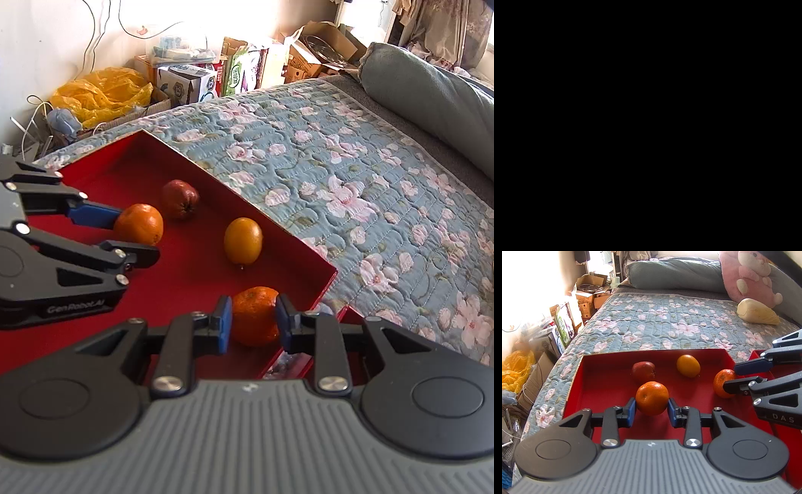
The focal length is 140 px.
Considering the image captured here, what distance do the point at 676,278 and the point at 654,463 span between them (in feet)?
2.174

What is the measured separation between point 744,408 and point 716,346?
154 millimetres

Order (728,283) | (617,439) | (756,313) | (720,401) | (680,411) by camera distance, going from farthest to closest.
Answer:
1. (728,283)
2. (756,313)
3. (720,401)
4. (680,411)
5. (617,439)

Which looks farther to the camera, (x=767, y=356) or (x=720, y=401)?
(x=720, y=401)

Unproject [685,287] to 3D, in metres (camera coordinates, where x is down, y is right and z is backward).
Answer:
(-0.381, 0.153, -0.561)

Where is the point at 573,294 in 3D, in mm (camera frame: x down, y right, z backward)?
(-832, -895, -1233)

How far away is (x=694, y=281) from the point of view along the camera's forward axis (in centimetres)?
53.9

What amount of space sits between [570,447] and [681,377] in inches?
7.23

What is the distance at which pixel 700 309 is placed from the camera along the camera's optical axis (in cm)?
41.4

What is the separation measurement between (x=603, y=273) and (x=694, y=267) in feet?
6.362

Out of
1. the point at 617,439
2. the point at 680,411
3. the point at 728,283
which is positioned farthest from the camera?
the point at 728,283

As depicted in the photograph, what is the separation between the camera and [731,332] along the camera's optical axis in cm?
31.7

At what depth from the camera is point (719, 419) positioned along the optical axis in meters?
0.081

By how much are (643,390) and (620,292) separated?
0.542 metres

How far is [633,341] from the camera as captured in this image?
0.283 m

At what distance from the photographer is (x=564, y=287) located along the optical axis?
1.226m

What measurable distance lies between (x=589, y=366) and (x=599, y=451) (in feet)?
0.573

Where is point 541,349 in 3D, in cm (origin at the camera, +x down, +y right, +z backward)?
(-12.7, -72.1, -70.0)

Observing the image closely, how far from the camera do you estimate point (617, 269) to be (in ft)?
5.174

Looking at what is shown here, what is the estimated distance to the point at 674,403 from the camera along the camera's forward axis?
0.428 ft

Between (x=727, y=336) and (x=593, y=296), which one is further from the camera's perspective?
(x=593, y=296)

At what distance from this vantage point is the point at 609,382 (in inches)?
7.89
